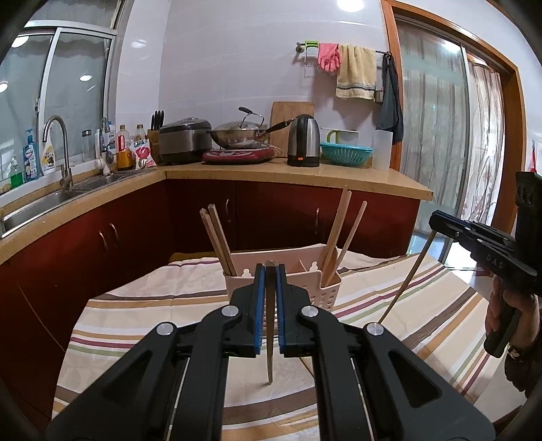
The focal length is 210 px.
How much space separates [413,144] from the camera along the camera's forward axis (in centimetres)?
125.0

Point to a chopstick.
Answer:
[269, 326]

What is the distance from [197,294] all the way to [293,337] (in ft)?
1.386

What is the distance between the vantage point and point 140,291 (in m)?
0.413

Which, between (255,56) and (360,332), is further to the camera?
(255,56)

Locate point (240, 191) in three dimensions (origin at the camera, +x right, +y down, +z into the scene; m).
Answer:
(-0.122, -0.109, 0.812)

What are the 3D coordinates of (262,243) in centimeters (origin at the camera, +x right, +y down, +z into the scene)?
(-3.8, 9.9, 86.8)

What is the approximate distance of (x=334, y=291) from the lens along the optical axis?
318 millimetres

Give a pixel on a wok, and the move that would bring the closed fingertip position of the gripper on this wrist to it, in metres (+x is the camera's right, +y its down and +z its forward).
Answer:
(242, 134), offset (-0.133, -0.434, 0.789)

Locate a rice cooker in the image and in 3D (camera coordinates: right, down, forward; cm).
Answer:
[185, 141], at (-43.4, -39.4, 94.0)

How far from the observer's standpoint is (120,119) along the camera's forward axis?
1.004 meters

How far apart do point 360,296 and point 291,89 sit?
46.98 inches

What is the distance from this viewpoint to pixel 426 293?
15.59 inches

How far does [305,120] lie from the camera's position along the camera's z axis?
2.590 ft

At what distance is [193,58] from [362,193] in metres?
1.502

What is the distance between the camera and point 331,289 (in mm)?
311

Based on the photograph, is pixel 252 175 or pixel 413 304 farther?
pixel 252 175

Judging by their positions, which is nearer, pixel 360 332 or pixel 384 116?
pixel 360 332

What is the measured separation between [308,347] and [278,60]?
1.438 metres

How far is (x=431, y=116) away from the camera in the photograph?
3.658 ft

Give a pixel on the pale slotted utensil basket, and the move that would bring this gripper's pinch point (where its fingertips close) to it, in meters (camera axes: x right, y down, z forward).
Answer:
(322, 292), offset (0.080, 0.079, 0.175)

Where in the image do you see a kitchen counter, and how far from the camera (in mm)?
[305,175], 719 mm

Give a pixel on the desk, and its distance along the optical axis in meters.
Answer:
[142,326], 0.314 meters
